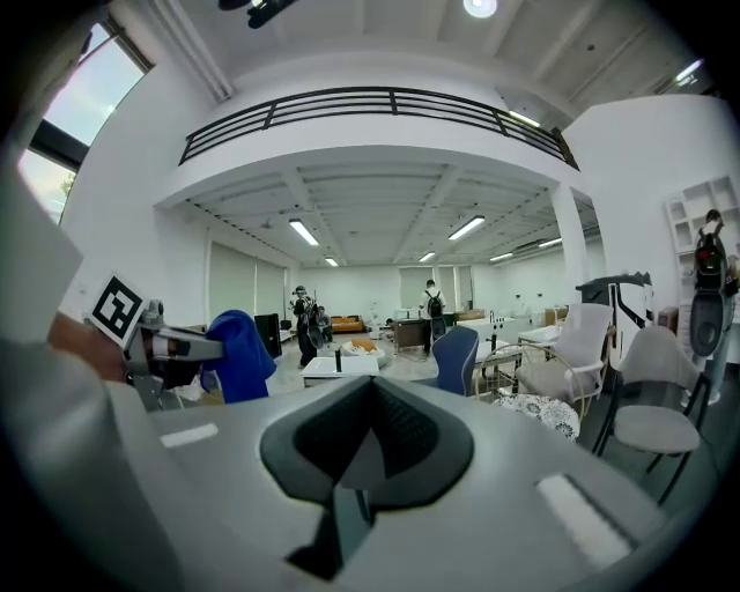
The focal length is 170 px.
The image puts point (295, 348) at a depth of four hundred sixty-four centimetres.
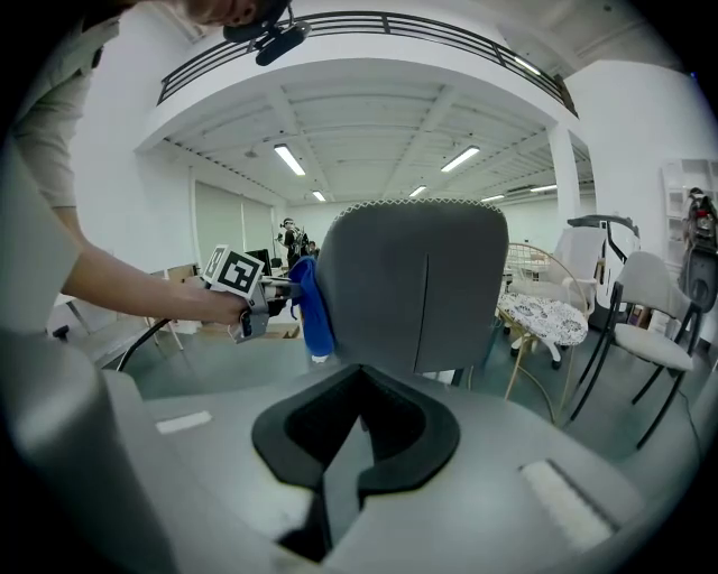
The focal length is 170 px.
The image puts point (476, 297) at a depth of twenty-eight centimetres.
